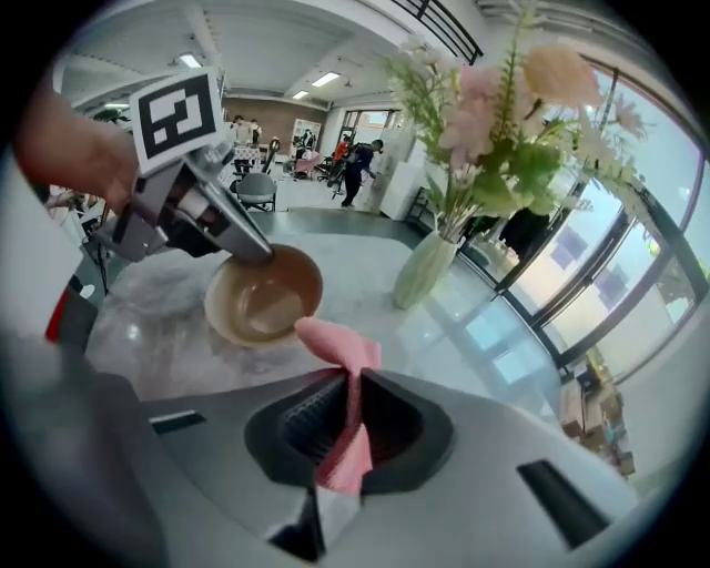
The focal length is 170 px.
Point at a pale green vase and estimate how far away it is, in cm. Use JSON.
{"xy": [429, 261], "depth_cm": 18.9}
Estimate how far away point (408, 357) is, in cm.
20.2
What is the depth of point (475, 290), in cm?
202.1
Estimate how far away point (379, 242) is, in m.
0.40
